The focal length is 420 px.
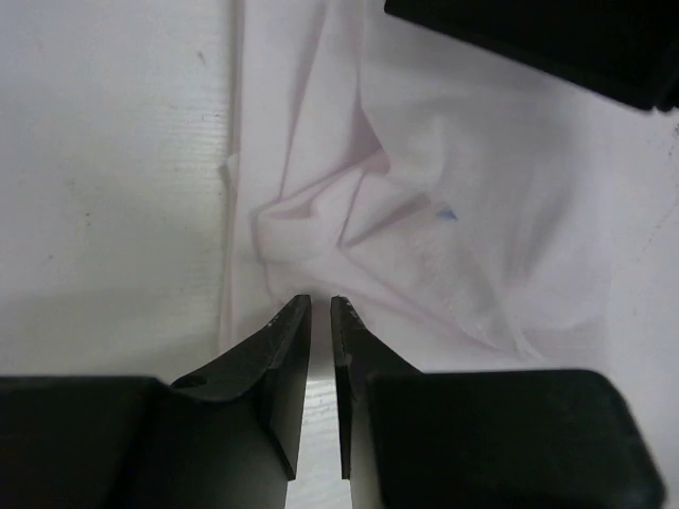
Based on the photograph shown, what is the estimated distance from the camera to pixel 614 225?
0.832 feet

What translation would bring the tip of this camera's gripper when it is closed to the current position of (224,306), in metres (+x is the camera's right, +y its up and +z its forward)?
(-0.037, -0.001, 0.010)

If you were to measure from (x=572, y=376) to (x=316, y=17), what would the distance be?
0.555 feet

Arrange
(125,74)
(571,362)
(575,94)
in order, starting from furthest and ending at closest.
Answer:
(571,362)
(575,94)
(125,74)

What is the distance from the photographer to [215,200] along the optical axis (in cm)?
15.7

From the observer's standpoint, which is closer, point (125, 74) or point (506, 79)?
point (125, 74)

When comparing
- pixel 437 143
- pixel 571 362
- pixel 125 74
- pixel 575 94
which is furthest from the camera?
pixel 571 362

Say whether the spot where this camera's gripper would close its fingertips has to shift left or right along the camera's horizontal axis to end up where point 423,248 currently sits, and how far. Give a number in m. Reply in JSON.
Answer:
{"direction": "right", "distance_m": 0.043}

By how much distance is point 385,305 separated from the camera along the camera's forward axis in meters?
0.18

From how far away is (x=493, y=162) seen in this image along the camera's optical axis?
18.1cm

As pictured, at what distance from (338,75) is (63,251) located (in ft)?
0.40

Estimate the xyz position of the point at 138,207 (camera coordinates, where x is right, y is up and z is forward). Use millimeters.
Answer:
(-69, 19, 146)

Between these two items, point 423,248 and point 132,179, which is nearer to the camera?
point 132,179

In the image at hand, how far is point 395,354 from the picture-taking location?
91 millimetres

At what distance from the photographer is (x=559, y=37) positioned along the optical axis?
10.0 cm

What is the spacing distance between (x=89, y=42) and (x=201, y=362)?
0.12m

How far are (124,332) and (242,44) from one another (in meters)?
0.12

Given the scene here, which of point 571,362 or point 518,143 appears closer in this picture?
point 518,143

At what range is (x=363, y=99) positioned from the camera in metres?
0.17

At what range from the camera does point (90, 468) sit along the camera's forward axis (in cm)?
3.0

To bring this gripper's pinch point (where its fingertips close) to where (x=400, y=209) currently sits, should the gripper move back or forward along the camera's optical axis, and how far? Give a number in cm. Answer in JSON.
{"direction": "forward", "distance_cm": 2.4}

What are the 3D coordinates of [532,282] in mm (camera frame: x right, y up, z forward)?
(92, -10, 188)

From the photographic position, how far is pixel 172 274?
0.15 meters

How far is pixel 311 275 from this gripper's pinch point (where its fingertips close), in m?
0.02

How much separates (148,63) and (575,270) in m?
0.20

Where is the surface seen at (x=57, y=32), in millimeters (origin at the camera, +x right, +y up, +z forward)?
(-90, 75, 134)

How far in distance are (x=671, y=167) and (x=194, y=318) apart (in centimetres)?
31.5
